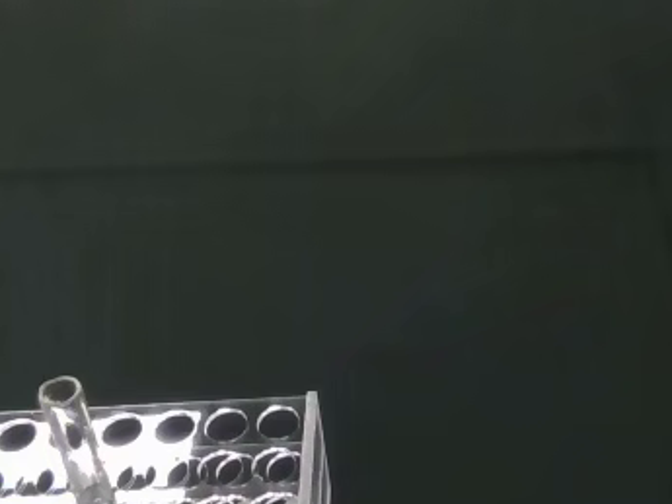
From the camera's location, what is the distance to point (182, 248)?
0.747 metres

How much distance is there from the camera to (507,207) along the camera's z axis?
2.462 ft

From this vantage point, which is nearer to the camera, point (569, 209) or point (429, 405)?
point (429, 405)

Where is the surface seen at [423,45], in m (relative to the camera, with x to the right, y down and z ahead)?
(0.066, -0.157, 0.894)

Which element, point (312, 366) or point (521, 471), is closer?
point (521, 471)

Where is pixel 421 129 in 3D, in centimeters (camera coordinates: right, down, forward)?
(5.9, -8.5, 81.7)

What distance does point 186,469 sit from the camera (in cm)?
55.2

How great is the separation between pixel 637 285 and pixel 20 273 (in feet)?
1.211

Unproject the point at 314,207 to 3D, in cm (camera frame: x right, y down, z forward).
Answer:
(-1.4, -2.9, 76.5)

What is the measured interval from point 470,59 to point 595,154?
0.467 ft

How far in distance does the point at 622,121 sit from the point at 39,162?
395 mm

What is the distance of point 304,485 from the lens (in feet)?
1.781

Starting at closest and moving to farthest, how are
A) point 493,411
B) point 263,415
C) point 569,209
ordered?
point 263,415
point 493,411
point 569,209

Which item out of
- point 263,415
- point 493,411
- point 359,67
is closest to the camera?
point 263,415

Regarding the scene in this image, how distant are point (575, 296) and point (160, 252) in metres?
0.255

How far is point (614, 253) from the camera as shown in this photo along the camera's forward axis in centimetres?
71.1

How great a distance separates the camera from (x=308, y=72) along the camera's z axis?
0.878 meters

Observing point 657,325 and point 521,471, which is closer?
point 521,471

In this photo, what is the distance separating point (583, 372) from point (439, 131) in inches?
9.25

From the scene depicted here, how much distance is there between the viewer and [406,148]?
80.3 centimetres

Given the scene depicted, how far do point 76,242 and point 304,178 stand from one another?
5.81 inches

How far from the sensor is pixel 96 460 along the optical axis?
1.671ft

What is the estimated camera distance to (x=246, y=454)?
55.2cm
